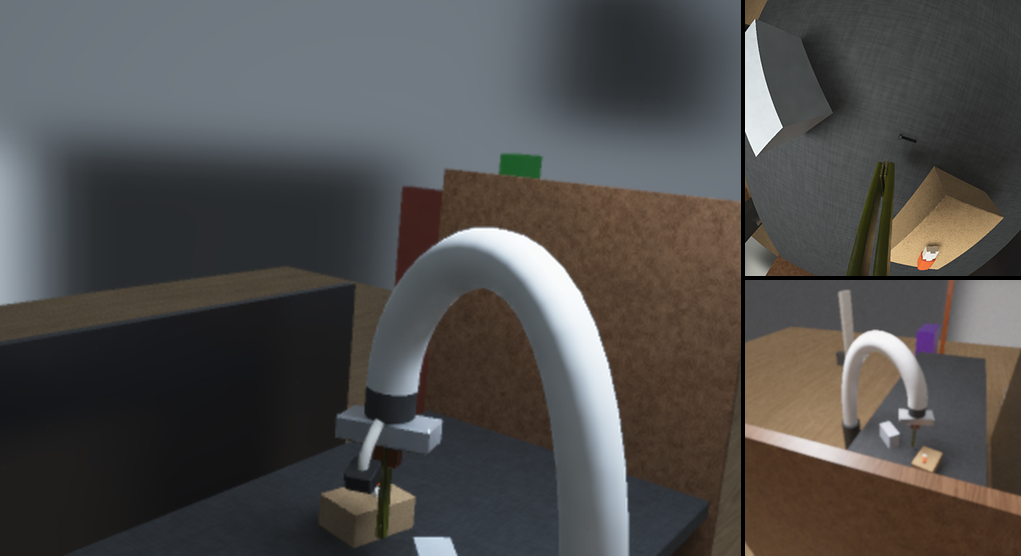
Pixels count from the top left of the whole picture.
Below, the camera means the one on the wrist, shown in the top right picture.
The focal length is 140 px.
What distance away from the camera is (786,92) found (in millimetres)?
80

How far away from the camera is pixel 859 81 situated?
0.397ft

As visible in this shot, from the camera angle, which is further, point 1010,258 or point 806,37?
point 1010,258

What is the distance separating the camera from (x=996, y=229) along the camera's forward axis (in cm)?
14.9

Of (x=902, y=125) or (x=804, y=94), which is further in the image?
(x=902, y=125)

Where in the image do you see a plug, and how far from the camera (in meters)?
[927,258], 0.095 meters

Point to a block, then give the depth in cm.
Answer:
[775, 87], 7.1 cm

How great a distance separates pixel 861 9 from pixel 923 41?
71 mm

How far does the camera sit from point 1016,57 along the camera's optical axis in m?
0.088

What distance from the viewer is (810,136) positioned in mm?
143

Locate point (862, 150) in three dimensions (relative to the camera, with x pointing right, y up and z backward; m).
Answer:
(-0.020, -0.012, -0.138)

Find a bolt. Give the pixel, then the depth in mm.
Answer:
(906, 138), 126 mm

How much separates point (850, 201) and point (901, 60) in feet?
0.520

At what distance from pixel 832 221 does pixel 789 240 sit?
0.199 meters

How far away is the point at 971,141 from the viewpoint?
0.121 metres

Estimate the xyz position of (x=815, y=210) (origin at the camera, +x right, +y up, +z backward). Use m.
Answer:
(-0.100, -0.103, -0.175)

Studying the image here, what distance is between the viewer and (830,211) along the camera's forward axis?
17.0cm

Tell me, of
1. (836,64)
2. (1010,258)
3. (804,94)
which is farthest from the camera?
(1010,258)

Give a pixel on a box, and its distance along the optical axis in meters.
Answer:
[941, 220], 0.094 meters

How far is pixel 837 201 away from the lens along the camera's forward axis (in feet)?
0.532

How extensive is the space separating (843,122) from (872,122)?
0.028 m
